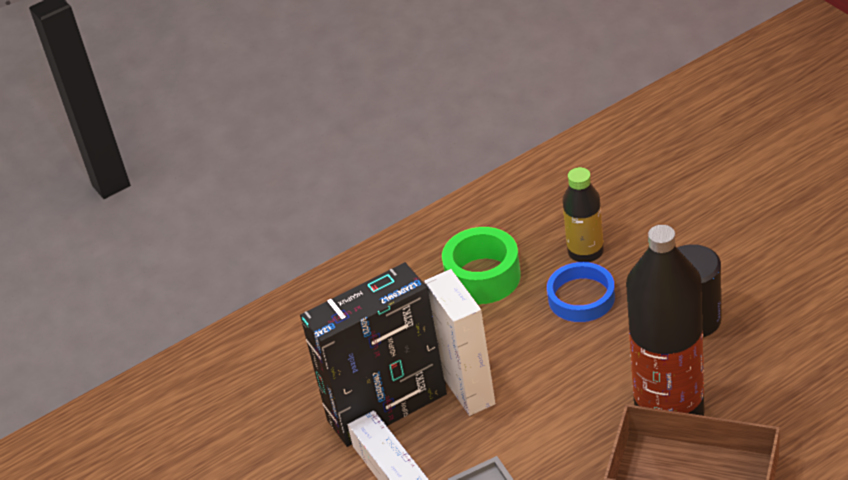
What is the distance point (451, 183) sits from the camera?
356.5 centimetres

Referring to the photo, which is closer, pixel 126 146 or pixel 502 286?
pixel 502 286

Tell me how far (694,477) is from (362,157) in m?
1.771

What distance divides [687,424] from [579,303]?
0.289m

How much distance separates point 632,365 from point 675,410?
7.7 centimetres

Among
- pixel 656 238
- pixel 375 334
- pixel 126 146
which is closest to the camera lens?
pixel 656 238

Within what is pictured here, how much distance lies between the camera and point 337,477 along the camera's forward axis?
82.75 inches

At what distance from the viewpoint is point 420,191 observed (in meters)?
3.560

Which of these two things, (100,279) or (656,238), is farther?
(100,279)

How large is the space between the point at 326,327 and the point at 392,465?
0.192 meters

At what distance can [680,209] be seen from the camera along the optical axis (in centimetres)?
237.9

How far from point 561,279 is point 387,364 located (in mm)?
330

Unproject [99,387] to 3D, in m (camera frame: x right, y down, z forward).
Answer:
(-0.444, 0.202, 2.271)

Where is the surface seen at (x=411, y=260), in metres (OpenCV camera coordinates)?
(-0.018, 0.029, 2.374)

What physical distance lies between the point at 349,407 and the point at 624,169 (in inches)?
24.42

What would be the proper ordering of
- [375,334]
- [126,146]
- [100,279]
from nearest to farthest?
[375,334] → [100,279] → [126,146]

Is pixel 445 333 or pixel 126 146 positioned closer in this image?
pixel 445 333

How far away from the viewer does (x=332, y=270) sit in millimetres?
2380

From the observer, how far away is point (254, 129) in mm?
3790

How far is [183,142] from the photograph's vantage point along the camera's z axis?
12.432 feet

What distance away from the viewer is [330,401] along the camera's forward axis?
2101 mm

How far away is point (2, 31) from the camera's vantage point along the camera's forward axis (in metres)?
4.217

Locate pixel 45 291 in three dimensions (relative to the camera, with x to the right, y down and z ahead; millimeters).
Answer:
(-795, 108, 3483)
